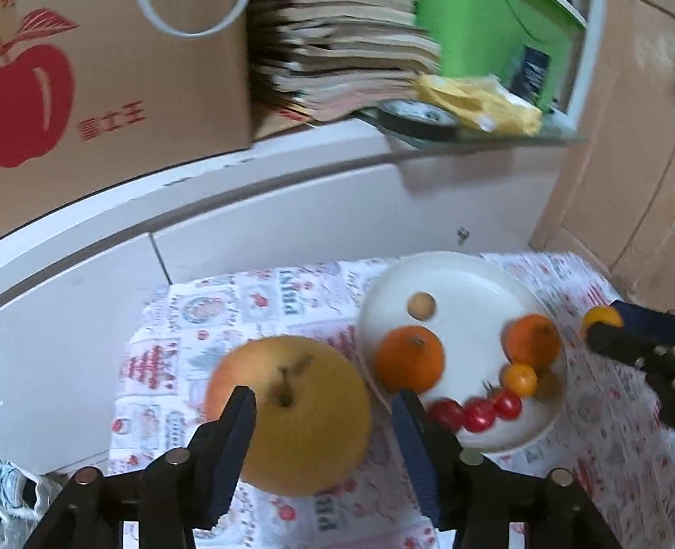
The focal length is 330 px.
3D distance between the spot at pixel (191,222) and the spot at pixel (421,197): 0.29 metres
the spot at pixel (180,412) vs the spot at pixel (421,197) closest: The spot at pixel (180,412)
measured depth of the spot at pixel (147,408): 0.19 metres
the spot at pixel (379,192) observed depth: 0.37 metres
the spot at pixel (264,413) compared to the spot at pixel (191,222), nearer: The spot at pixel (264,413)
